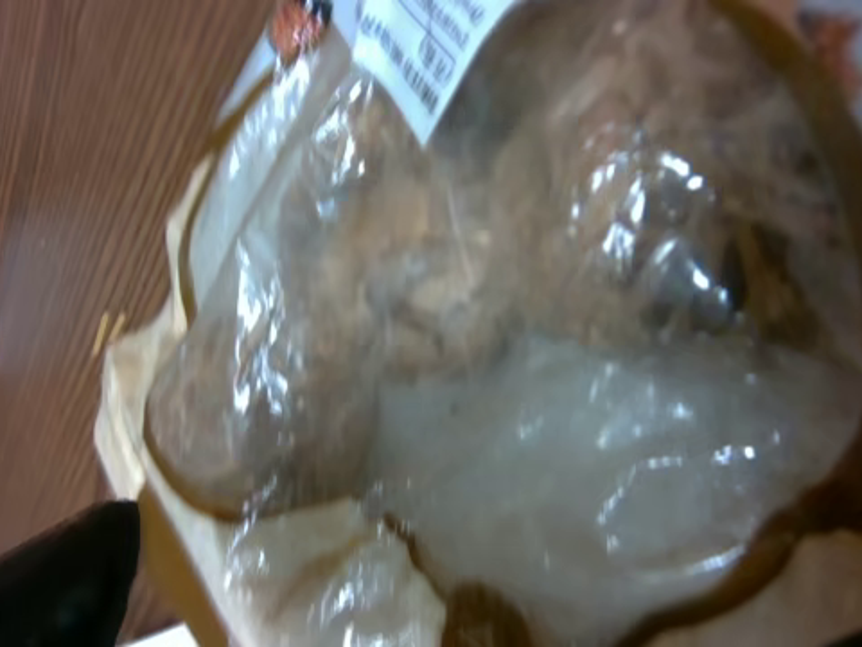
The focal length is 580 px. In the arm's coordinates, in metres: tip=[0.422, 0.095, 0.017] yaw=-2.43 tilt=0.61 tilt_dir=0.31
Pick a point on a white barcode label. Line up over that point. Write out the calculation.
White barcode label: pixel (419, 38)
Where the gripper would land: (487, 460)
Gap right in the image ≈ -0.015 m
Gap up in the image ≈ 0.084 m
Image right, in the arm's axes = (cos(yaw), sin(yaw)) = (cos(-2.43), sin(-2.43)) = (-0.757, -0.653)
Image up, in the arm's axes = (-sin(yaw), cos(yaw)) = (0.653, -0.757)
Move = gap right × image right + gap up × image up = -0.015 × (-0.757, -0.653) + 0.084 × (0.653, -0.757) = (0.066, -0.054) m
Target = tip + move = (0.422, 0.095) + (0.066, -0.054) = (0.488, 0.041) m
Distance to move = √(0.066² + (-0.054)²) = 0.085 m
Lined up to begin with (within 0.02 m)? 0.085 ≥ 0.02, so no
